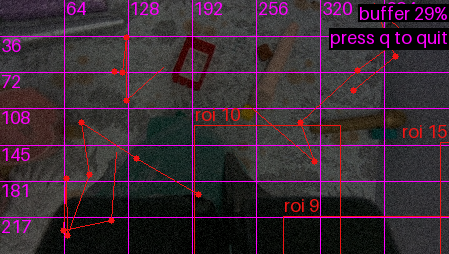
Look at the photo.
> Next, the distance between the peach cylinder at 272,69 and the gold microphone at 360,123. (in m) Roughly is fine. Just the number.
0.24
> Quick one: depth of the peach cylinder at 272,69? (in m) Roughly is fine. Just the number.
0.50
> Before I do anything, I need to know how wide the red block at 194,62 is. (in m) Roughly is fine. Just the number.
0.06
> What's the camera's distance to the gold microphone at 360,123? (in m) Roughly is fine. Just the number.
0.53
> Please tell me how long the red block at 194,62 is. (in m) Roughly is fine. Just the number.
0.10
